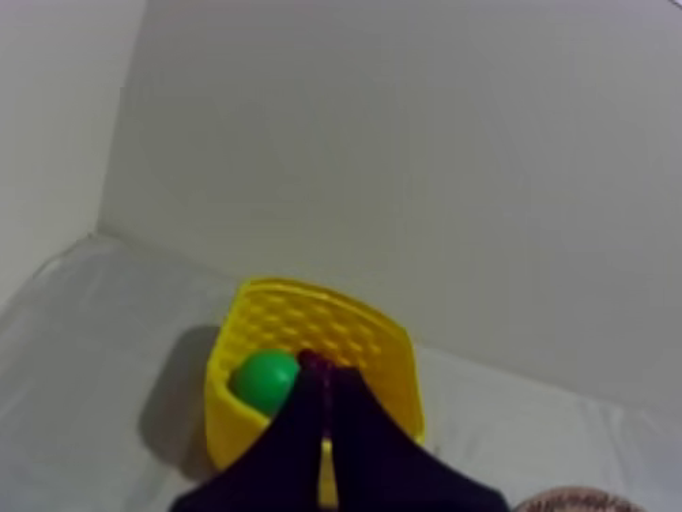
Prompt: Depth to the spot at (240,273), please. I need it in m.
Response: It's roughly 0.742 metres from the lens.

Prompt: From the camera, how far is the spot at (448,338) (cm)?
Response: Looks like 76.3 centimetres.

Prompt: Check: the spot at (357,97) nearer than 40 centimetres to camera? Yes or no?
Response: No

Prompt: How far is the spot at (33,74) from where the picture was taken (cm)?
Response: Its depth is about 43.0 centimetres.

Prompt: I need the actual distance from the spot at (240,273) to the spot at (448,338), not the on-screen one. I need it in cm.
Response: The distance is about 31.8 centimetres.

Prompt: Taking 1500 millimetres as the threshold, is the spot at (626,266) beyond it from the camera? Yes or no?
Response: No

